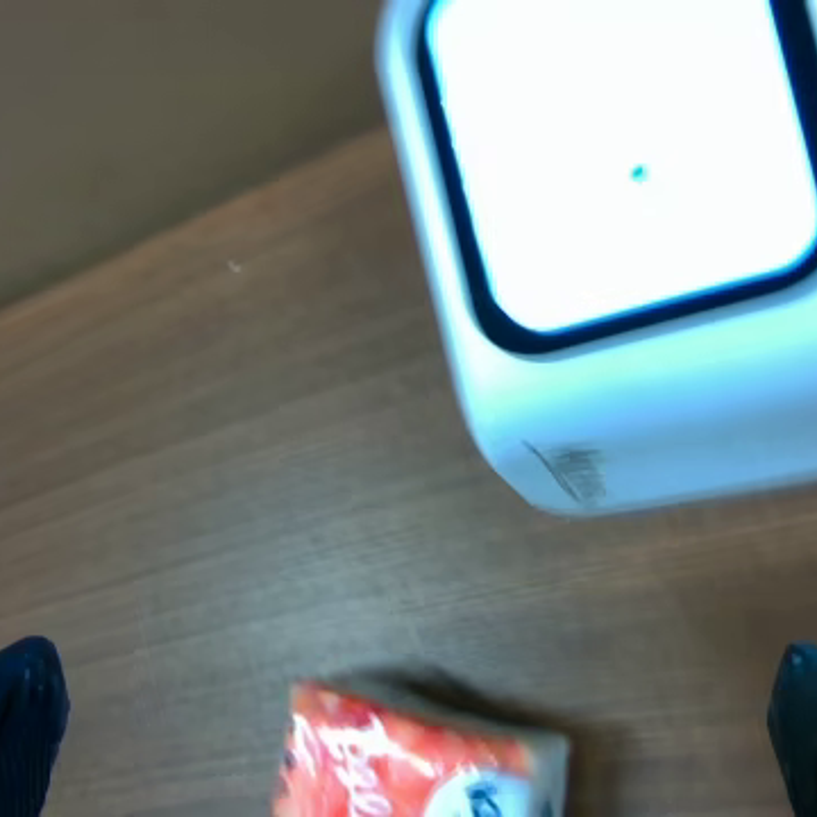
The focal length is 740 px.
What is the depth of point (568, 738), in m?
0.190
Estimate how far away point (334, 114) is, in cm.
27.4
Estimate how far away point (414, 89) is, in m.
0.160
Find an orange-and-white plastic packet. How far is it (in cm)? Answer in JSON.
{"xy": [391, 756], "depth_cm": 17.7}
